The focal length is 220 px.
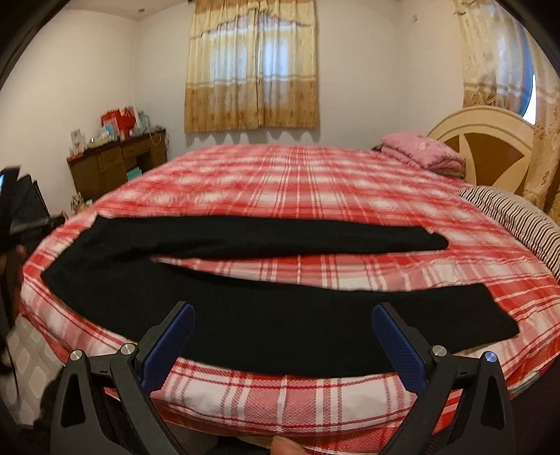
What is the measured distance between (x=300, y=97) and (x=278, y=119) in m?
0.336

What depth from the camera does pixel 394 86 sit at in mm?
1640

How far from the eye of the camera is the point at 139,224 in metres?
0.407

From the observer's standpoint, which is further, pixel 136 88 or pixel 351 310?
pixel 136 88

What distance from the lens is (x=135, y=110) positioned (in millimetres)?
1727

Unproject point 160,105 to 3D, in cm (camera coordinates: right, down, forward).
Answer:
(-146.0, -162.8, 191.2)

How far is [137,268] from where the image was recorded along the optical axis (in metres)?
0.297

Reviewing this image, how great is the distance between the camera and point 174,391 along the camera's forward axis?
161 mm

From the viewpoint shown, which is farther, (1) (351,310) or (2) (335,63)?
(2) (335,63)

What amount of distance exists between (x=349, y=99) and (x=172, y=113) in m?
2.011

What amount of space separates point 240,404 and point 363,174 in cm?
84.7

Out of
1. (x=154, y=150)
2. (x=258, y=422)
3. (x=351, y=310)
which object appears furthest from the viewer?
(x=154, y=150)

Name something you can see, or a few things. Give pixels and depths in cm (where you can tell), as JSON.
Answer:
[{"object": "striped pillow", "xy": [517, 224]}, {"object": "round headboard", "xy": [490, 139]}, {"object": "pink folded blanket", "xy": [420, 149], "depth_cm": 98.6}, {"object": "red plaid bed", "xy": [298, 182], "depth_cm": 66.8}, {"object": "cluttered wooden desk", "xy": [116, 161], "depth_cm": 138.8}]

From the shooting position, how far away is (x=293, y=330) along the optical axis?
0.224 m

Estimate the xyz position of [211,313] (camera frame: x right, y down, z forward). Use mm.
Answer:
(-86, 89, 244)

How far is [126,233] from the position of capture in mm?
370

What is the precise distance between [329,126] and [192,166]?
1.692m

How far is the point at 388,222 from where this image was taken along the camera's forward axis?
0.455m
